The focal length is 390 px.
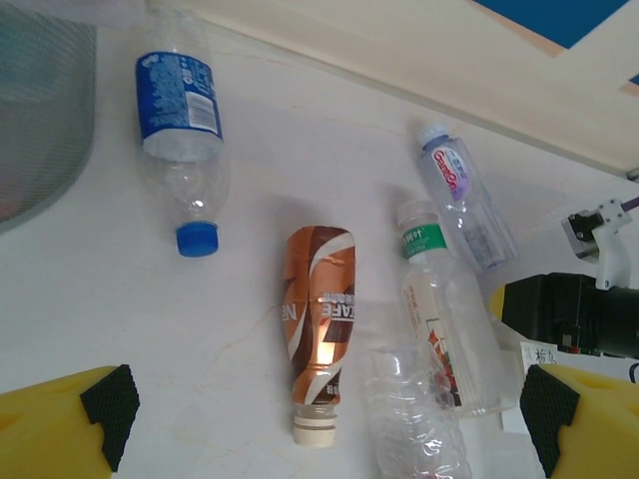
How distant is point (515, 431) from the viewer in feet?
1.295

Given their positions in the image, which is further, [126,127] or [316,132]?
[316,132]

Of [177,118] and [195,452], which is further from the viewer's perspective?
[177,118]

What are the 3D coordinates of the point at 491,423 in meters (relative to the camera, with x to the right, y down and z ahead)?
(0.170, 0.183, 0.386)

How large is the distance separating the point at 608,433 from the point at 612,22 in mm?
562

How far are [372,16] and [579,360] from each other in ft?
1.561

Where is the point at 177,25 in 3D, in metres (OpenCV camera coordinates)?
(-0.125, -0.187, 0.341)

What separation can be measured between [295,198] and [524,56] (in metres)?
0.361

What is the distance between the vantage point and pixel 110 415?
0.279ft

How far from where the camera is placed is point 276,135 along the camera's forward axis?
0.406 meters

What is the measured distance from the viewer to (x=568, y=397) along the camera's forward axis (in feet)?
0.252

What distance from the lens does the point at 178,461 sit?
0.266 metres

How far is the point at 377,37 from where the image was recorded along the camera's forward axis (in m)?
0.468

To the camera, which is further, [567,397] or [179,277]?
[179,277]

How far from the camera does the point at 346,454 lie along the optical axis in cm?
31.6

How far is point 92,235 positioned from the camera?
0.975 ft

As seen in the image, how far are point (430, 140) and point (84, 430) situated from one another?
1.448 feet
